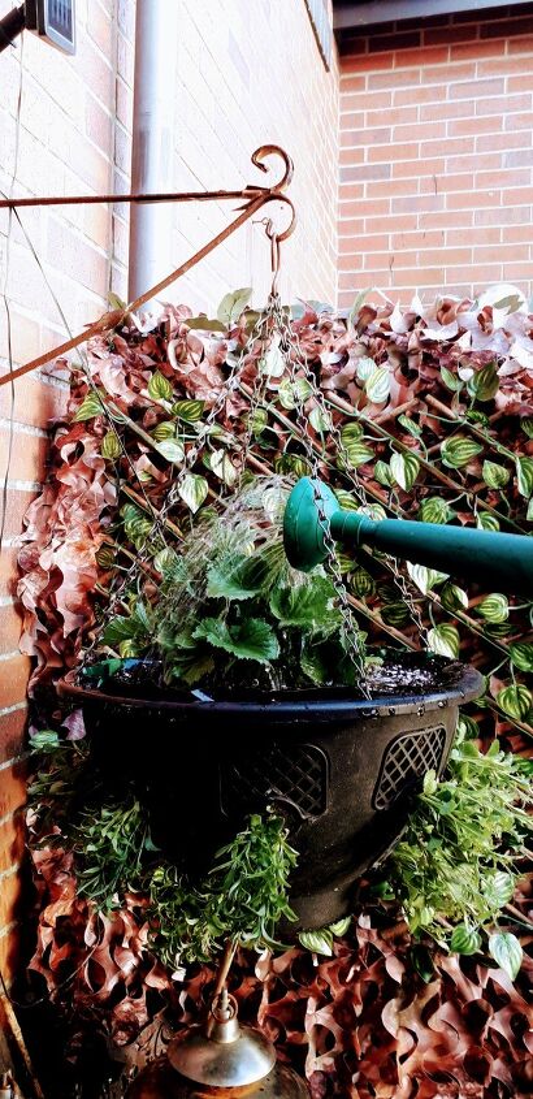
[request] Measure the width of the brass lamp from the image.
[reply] 15.2 cm.
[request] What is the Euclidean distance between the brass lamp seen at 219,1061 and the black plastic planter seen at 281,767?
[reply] 41.5 cm.
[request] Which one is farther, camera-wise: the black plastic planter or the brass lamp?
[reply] The brass lamp.
